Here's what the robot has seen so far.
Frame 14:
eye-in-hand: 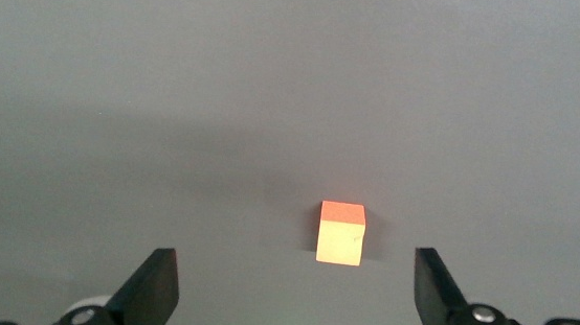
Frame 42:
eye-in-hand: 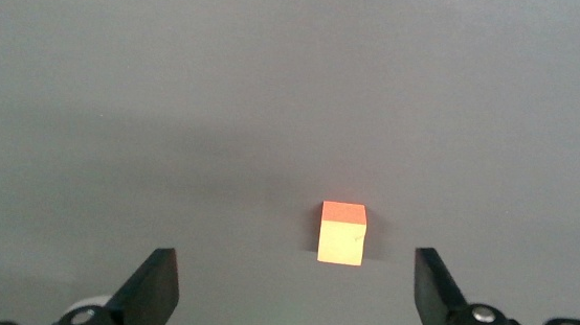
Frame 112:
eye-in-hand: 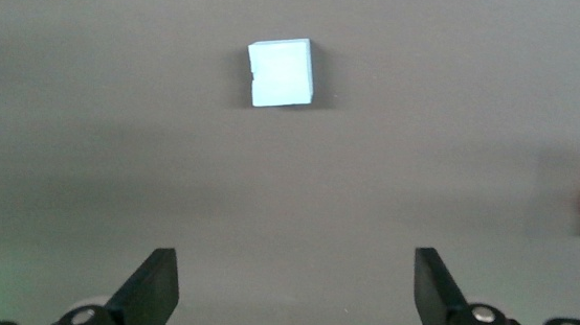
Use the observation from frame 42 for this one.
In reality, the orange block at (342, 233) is 6.0 centimeters wide.
